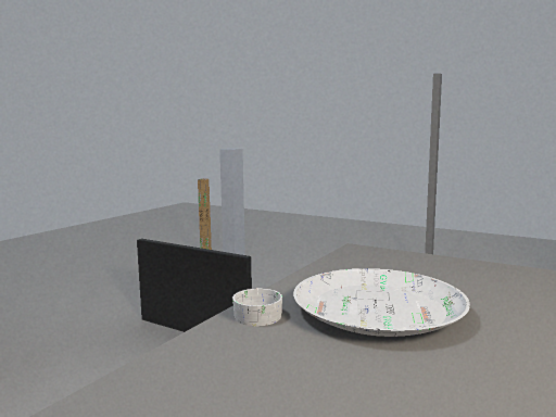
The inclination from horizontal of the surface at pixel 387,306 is 0 degrees.
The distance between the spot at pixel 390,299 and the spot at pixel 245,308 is 20.9 centimetres.
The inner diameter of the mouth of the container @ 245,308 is 6.0 centimetres.
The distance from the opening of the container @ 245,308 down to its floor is 2.4 centimetres.
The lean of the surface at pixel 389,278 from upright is 55 degrees.
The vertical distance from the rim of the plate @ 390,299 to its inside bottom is 1.7 centimetres.
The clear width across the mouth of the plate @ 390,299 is 21.8 centimetres.
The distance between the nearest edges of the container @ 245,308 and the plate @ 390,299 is 1.6 centimetres.
